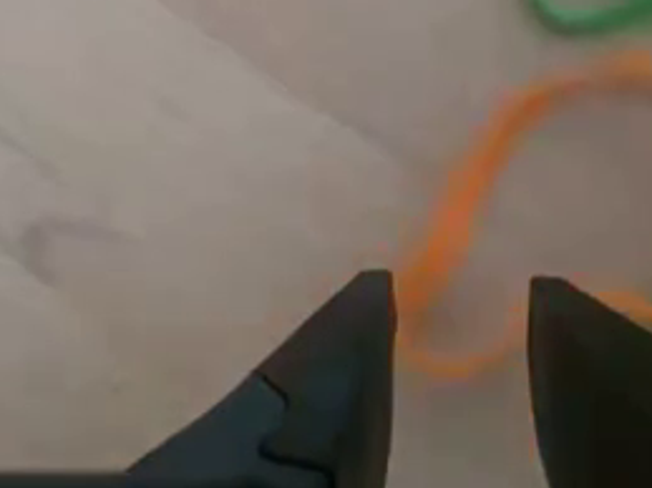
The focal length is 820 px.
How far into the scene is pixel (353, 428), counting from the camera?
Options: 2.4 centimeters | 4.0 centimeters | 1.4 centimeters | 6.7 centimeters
6.7 centimeters
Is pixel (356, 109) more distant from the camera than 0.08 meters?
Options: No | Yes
Yes
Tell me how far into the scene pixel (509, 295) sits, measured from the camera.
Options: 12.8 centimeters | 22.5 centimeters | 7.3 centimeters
12.8 centimeters
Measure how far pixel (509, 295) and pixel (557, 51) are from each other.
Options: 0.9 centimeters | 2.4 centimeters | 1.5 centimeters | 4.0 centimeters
4.0 centimeters
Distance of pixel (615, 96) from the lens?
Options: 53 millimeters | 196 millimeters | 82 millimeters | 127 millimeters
127 millimeters
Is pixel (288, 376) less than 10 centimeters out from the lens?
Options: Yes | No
Yes
